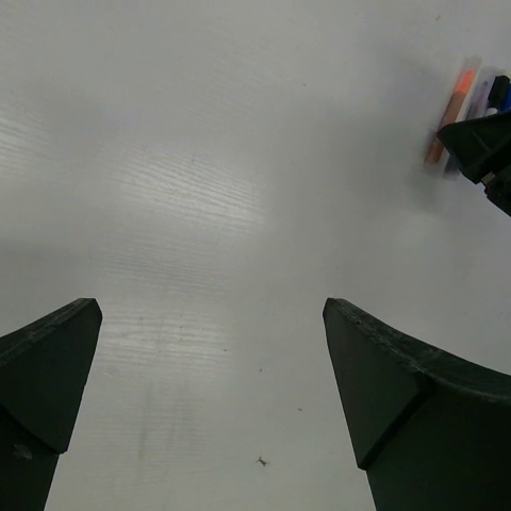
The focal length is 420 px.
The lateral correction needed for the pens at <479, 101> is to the right.
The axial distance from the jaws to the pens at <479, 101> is 12.4 in.
